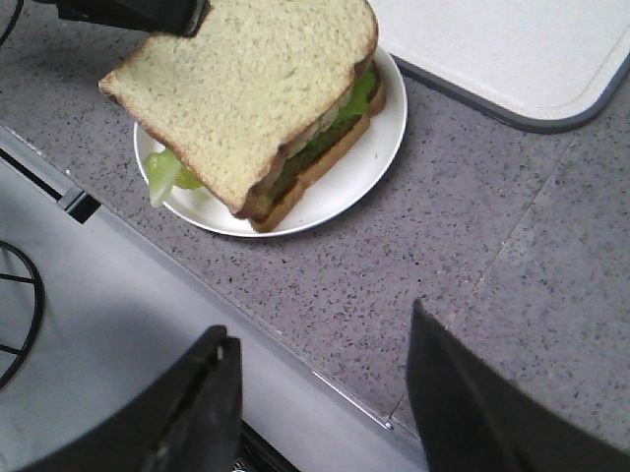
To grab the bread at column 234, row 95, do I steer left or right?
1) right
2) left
2)
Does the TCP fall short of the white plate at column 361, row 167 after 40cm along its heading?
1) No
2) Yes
1)
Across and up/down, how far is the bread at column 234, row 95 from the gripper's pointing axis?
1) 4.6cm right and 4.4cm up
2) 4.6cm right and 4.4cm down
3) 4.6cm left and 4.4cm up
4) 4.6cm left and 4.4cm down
3)
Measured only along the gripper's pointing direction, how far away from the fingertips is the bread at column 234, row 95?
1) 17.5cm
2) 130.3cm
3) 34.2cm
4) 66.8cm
1)
